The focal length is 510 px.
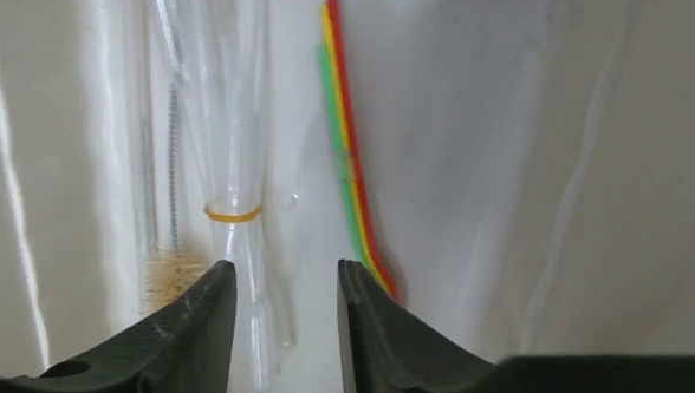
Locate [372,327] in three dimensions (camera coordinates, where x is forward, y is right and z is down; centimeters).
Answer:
(9.4, 0.5, 2.4)

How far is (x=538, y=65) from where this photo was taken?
167 millimetres

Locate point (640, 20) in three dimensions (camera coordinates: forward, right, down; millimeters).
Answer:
(157, 86, -52)

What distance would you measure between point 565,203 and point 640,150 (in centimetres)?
2.8

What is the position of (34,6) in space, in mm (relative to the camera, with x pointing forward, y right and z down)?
(164, -104, -63)

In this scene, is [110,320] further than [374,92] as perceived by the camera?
Yes

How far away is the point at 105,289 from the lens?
22.4cm

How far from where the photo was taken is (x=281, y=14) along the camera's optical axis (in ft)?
0.568

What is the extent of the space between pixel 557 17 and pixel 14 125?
180mm

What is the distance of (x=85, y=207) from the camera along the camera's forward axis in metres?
0.202

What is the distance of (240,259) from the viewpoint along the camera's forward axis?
208 mm

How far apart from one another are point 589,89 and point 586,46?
13mm

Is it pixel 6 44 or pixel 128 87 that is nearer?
pixel 6 44

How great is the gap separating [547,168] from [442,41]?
0.183ft

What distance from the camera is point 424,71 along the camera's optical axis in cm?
17.3

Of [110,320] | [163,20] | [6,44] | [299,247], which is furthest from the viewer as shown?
[110,320]

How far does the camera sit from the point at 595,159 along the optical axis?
0.174 metres

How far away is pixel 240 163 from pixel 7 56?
8.4 centimetres

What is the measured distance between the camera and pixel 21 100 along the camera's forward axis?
0.549ft

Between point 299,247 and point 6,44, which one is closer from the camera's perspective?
point 6,44

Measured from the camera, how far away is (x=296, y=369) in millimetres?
231

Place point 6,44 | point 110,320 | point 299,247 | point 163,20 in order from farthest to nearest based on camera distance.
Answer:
point 110,320 → point 299,247 → point 163,20 → point 6,44
